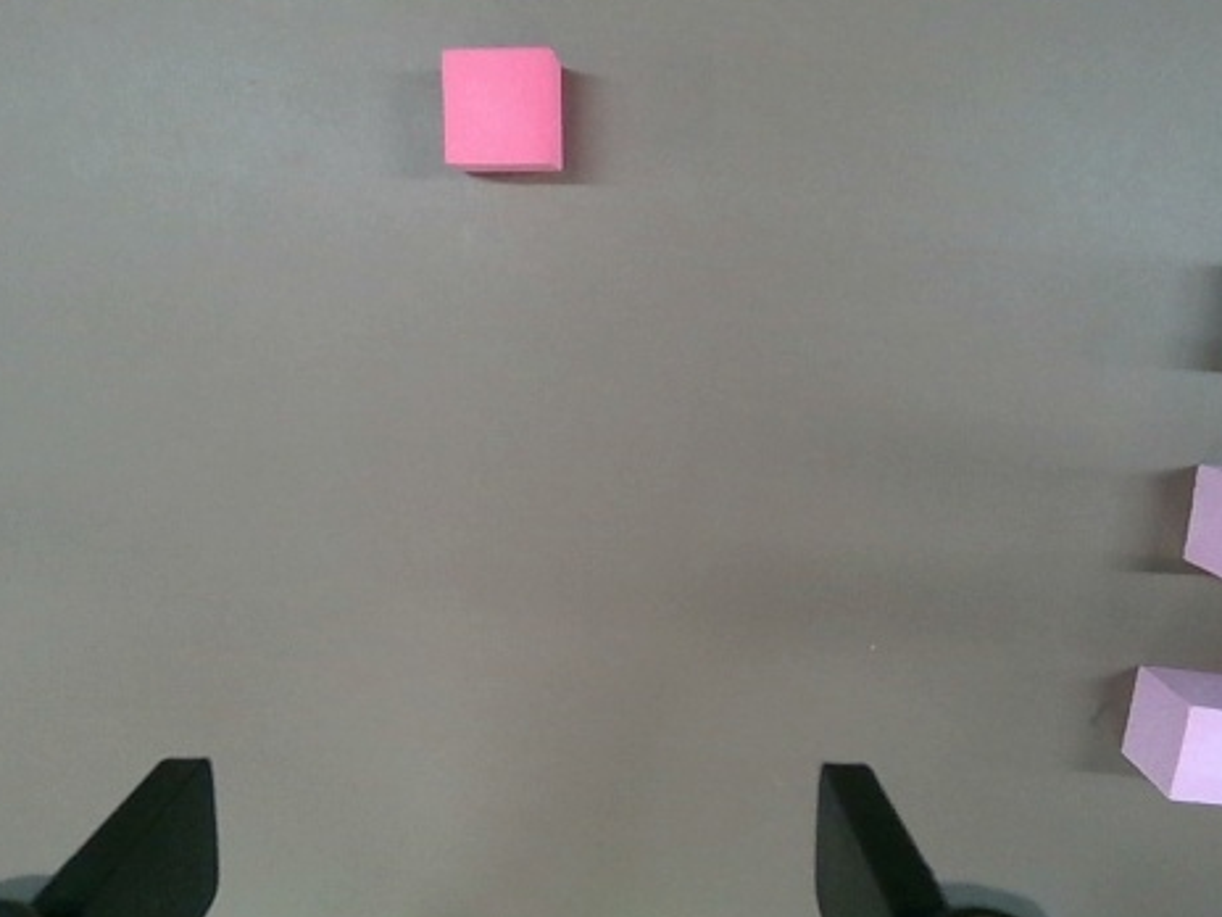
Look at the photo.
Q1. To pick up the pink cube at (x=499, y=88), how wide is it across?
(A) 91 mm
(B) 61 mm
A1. B

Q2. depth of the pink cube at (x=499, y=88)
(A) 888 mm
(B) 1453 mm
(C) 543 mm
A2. C

